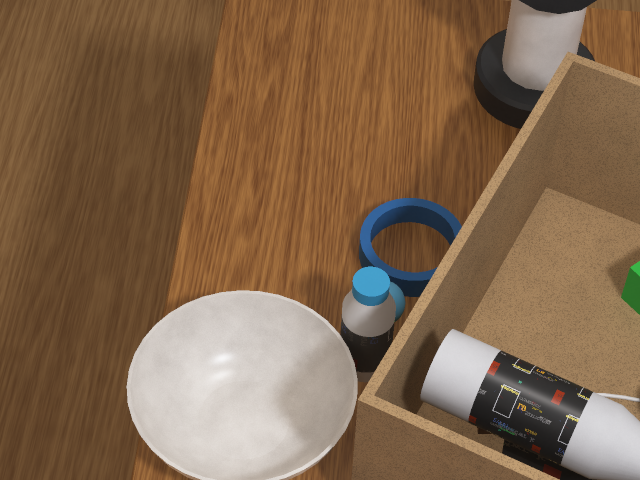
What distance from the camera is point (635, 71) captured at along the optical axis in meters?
1.55

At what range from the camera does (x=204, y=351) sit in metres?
1.30

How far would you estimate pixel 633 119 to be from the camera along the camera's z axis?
1331 mm

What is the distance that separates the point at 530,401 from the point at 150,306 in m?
1.17

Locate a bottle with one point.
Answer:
[368, 320]

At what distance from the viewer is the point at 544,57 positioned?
1446 mm

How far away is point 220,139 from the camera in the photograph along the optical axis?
4.851 ft

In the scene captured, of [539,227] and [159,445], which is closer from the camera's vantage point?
[159,445]

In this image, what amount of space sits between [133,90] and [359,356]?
1.30 m

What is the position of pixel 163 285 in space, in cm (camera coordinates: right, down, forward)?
(-22.8, 6.6, 224.9)

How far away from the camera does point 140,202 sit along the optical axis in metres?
2.35

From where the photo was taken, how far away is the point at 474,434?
50.37 inches

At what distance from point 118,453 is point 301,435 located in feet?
2.80

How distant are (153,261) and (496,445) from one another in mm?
1085

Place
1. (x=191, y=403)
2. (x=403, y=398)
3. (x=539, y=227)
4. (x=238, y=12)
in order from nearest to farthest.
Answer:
(x=403, y=398) → (x=191, y=403) → (x=539, y=227) → (x=238, y=12)

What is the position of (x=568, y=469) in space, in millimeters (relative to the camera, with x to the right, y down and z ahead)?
(188, 174, 1167)

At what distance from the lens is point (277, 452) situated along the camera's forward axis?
49.69 inches

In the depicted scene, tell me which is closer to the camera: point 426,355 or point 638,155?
point 426,355
